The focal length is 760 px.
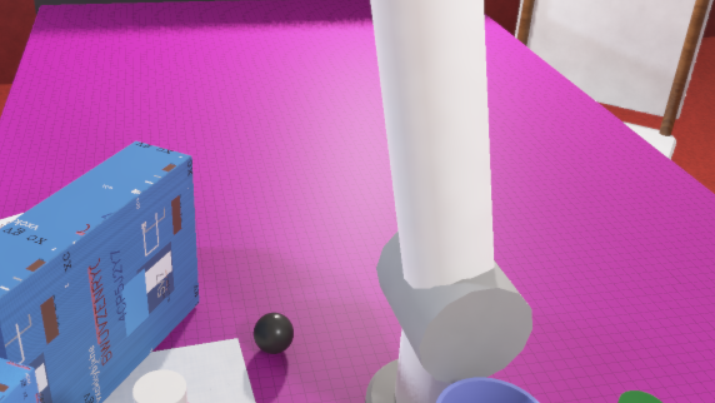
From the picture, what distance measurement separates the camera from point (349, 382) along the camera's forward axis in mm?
650

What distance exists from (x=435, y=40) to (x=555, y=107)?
0.82 metres

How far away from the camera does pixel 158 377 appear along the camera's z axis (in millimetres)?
443

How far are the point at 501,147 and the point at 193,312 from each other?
1.687 feet

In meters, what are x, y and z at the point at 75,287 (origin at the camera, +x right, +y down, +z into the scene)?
(-0.199, 0.061, 0.535)

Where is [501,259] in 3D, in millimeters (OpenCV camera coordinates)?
(152, 61, 817)

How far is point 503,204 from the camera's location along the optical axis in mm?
915

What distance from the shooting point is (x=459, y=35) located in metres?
0.40

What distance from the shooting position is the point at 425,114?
0.43 meters

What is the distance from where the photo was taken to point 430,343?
0.50 metres

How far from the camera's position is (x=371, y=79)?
122.7 centimetres

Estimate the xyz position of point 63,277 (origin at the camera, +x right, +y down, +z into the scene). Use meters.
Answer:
(-0.202, 0.052, 0.519)

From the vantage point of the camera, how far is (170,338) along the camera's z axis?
680mm

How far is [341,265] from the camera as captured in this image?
78.9 cm
